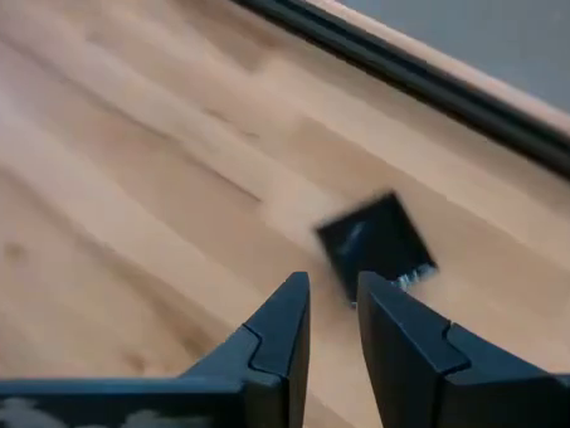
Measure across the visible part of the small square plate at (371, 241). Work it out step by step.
True size: about 6.0 cm
Opposite edges: (334, 270), (415, 229)
Size in the image = sqrt((415 - 334)^2 + (270 - 229)^2) = 91 px
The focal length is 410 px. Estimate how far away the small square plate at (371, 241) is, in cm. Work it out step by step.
Distance = focal length * true size / size in the image = 410 * 6.0 / 91 = 27.0 cm
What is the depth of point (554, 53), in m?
1.105
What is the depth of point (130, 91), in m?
0.353
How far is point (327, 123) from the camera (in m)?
0.314
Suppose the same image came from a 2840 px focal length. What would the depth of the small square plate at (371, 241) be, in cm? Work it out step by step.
Distance = focal length * true size / size in the image = 2840 * 6.0 / 91 = 187.3 cm
